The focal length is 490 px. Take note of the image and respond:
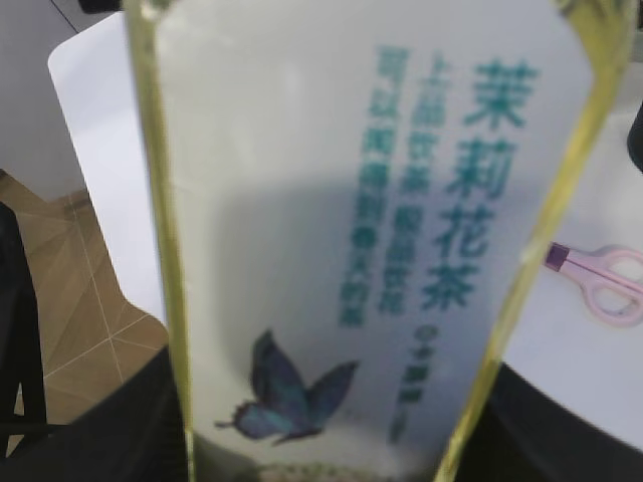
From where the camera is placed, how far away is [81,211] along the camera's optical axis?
1669 millimetres

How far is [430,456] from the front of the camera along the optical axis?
75 millimetres

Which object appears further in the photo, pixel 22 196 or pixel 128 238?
pixel 22 196

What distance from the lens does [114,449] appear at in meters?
0.067

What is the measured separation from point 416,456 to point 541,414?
0.020m

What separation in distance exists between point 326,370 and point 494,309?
0.022 m

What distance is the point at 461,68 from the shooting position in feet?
0.144

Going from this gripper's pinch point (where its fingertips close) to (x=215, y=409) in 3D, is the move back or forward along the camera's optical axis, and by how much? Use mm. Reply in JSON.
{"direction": "back", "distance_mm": 51}

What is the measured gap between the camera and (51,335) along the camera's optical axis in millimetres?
1445

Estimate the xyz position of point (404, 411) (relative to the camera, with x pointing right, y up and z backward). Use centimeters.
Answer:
(1.1, -2.5, -6.7)

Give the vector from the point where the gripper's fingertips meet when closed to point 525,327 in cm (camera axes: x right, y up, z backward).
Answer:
(13.8, -4.6, -21.4)

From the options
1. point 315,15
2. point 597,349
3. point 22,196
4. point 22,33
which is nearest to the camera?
point 315,15

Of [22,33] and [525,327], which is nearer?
[525,327]

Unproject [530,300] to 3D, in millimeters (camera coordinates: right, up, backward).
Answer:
(144, -54, -343)

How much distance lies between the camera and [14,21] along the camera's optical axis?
3.254 ft

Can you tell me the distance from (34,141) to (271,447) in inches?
58.12

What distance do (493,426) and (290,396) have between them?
3.2 cm

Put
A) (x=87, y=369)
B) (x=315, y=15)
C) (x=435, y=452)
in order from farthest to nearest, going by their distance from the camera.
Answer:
(x=87, y=369), (x=435, y=452), (x=315, y=15)

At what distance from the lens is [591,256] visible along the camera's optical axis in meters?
0.346

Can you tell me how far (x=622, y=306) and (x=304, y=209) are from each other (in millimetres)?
343

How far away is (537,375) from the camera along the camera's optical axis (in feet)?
1.045

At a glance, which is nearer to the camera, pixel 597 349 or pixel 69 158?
pixel 597 349

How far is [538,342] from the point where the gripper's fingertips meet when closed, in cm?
25.8

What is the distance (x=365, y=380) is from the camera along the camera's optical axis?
63 mm

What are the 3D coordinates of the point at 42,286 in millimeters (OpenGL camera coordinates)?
(-874, -201, -1551)

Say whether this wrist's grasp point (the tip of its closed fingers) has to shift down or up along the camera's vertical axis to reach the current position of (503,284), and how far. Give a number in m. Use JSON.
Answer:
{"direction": "up", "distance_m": 0.018}

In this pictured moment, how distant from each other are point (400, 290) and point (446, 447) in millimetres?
35
